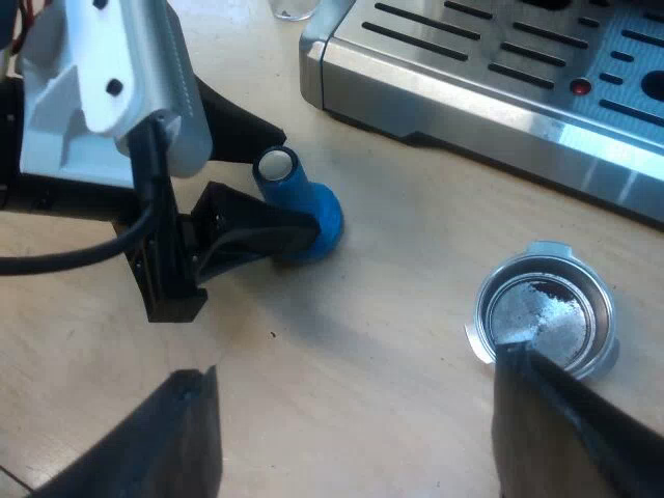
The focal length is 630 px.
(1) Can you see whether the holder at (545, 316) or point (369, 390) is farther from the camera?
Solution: In this photo, of the holder at (545, 316) and point (369, 390), the more distant one is point (369, 390).
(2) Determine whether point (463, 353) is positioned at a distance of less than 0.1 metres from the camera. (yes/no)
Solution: no
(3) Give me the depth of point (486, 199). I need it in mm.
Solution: Relative to the camera, point (486, 199) sits at a depth of 379 millimetres.
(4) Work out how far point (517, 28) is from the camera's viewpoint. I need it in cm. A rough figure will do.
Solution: Point (517, 28) is at a depth of 36 centimetres.
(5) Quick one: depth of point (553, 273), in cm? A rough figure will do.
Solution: Looking through the camera, point (553, 273) is about 29 centimetres away.
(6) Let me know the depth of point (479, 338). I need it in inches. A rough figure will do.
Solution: Along the camera's viewing axis, point (479, 338) is 11 inches out.
